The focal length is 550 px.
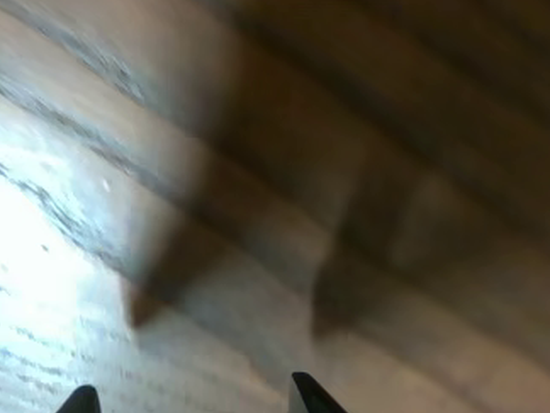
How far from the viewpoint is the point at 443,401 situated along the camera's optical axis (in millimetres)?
118

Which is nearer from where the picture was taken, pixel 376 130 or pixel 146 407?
pixel 376 130

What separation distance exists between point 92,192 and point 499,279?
74mm

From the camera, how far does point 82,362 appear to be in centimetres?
10.7

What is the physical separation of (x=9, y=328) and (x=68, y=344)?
0.012 m

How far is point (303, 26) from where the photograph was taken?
0.084 m

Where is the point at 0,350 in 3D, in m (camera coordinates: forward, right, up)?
(0.104, -0.056, -0.029)

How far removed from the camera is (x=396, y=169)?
3.75 inches

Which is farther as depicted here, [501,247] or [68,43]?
[501,247]

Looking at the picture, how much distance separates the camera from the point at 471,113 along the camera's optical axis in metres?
0.092

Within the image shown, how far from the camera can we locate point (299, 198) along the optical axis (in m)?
0.096

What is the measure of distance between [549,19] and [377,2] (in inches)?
0.98

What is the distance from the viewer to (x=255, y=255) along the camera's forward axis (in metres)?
0.100

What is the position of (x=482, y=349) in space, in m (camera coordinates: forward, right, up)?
(0.113, 0.039, -0.027)

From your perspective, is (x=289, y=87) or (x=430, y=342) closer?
(x=289, y=87)

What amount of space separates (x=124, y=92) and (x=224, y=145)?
18 mm

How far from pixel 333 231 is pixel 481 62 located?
0.035 m

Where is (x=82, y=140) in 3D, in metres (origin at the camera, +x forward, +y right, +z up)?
(0.088, -0.032, 0.011)

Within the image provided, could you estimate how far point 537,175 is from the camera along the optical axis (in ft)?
0.322

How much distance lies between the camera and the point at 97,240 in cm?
9.6

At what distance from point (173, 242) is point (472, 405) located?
70 millimetres
